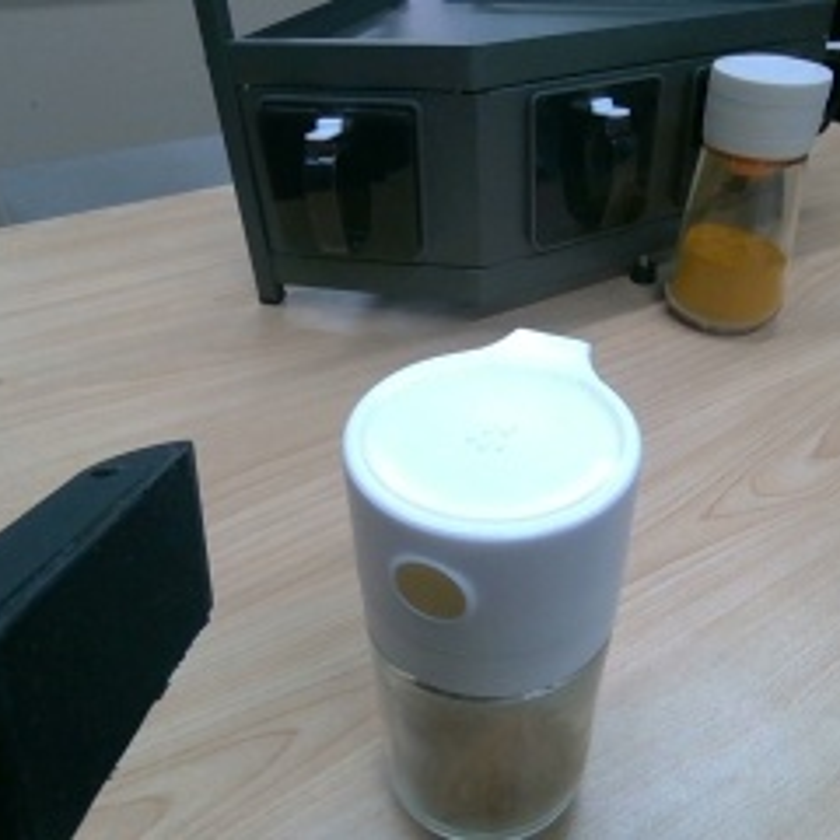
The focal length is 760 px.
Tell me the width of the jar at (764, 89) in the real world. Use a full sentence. The estimated width of the jar at (764, 89) is 6.0 centimetres.
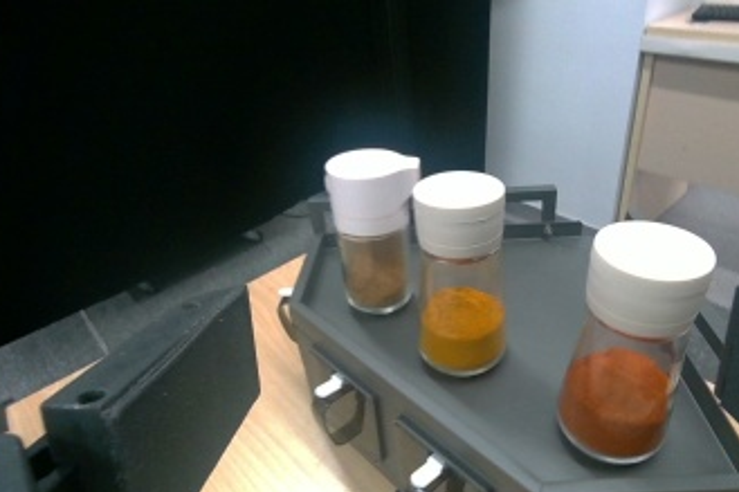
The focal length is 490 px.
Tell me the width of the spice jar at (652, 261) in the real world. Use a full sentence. The estimated width of the spice jar at (652, 261) is 5.2 centimetres.
